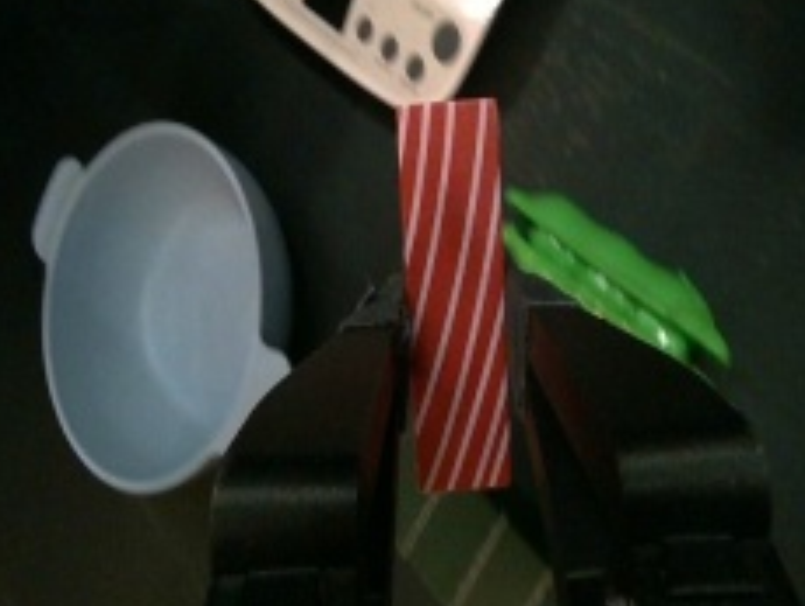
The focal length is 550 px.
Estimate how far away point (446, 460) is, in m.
0.132
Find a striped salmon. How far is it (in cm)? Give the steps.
Location: (456, 341)
Edge pixels: (407, 298), (505, 293)
Span in pixels = sqrt((505 - 407)**2 + (298 - 293)**2) = 98 px
Actual span ~ 2.3 cm
Depth = focal length * actual span / span in pixels = 550 * 2.3 / 98 = 12.9 cm
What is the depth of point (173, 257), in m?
0.305
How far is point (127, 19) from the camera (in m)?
0.345
